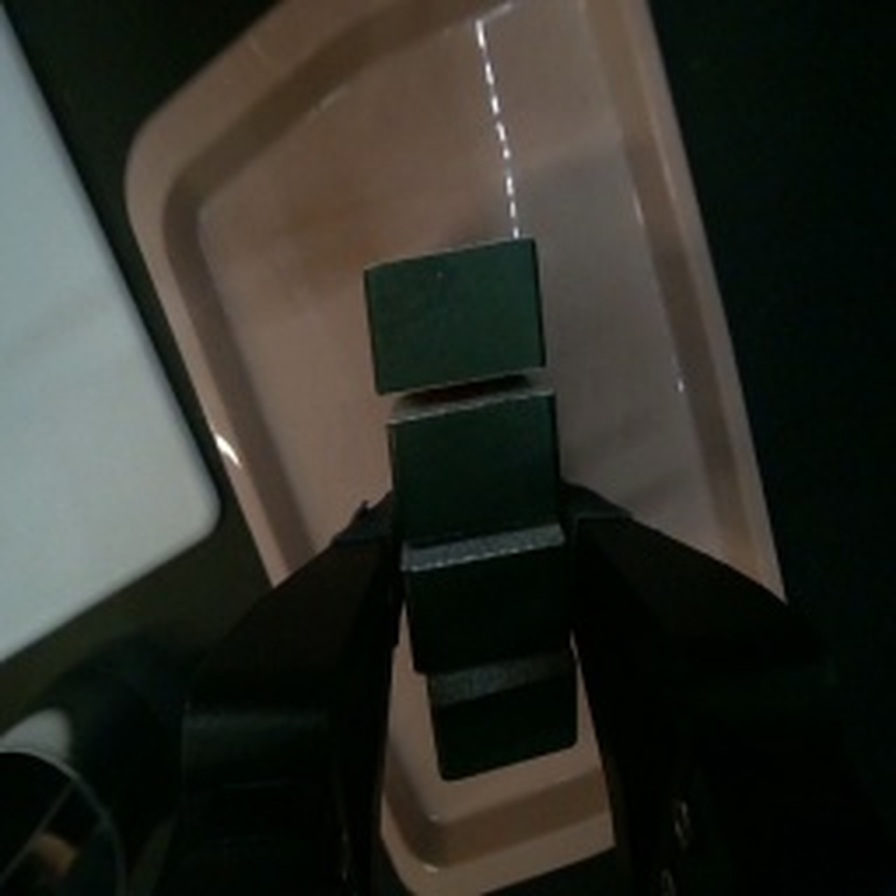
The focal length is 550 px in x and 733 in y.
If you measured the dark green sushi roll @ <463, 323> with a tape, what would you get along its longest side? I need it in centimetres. 3.1 centimetres
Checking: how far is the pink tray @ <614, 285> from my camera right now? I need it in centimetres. 17.7 centimetres
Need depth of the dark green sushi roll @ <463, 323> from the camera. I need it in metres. 0.101 metres
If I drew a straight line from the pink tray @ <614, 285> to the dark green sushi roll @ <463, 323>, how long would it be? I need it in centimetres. 9.4 centimetres
